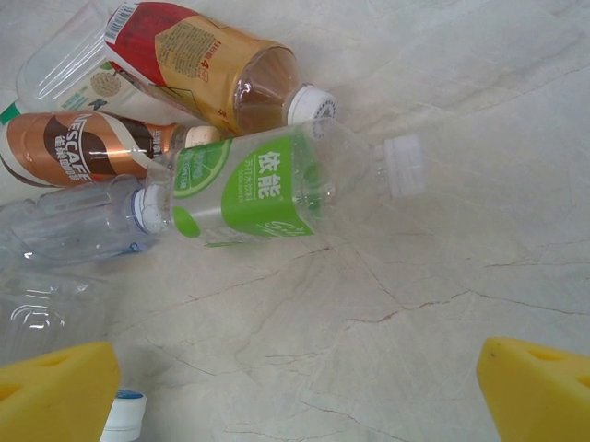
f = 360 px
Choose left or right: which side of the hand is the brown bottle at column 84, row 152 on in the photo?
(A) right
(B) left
B
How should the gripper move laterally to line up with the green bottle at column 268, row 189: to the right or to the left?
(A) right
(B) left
B
